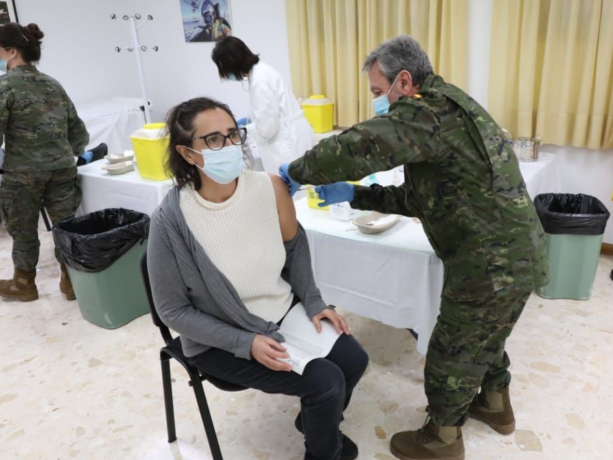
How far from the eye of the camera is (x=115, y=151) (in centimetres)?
533

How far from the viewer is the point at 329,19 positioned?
13.1 ft

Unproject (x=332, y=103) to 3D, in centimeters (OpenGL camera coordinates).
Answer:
(24, 103, -418)

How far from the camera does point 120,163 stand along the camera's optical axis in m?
3.26

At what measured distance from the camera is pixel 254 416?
2103 millimetres

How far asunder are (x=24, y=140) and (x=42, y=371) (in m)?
1.19

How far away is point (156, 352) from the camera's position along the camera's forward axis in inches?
102

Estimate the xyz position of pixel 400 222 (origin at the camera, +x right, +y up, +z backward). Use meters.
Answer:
(0.39, 0.03, -2.07)

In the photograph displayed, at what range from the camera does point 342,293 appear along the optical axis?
7.07ft

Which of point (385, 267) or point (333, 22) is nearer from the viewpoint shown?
point (385, 267)

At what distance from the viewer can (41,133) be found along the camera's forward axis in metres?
2.93

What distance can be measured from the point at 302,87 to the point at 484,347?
128 inches

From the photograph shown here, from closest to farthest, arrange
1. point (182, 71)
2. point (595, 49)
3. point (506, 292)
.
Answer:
1. point (506, 292)
2. point (595, 49)
3. point (182, 71)

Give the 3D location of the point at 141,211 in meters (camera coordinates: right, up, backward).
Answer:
(-0.89, 0.10, -3.04)

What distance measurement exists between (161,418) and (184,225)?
3.30ft

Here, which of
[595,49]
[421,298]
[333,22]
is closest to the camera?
[421,298]

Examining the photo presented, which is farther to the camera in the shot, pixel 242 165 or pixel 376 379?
pixel 376 379

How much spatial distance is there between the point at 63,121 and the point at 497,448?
270cm

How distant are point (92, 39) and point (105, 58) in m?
0.21

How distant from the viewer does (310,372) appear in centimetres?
154

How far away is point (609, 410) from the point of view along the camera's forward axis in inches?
74.1

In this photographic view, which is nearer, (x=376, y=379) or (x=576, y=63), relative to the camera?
(x=376, y=379)

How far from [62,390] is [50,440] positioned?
0.32 meters
